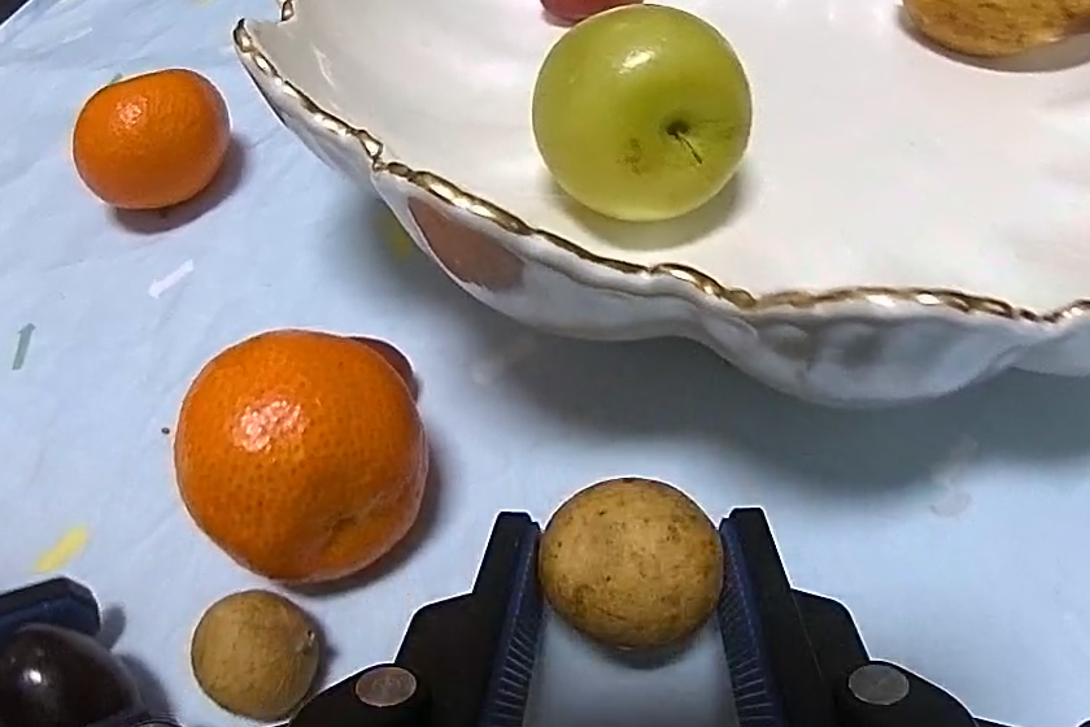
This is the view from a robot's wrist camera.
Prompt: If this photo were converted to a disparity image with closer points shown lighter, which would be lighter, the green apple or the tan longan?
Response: the tan longan

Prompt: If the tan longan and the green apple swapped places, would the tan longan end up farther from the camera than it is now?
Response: yes

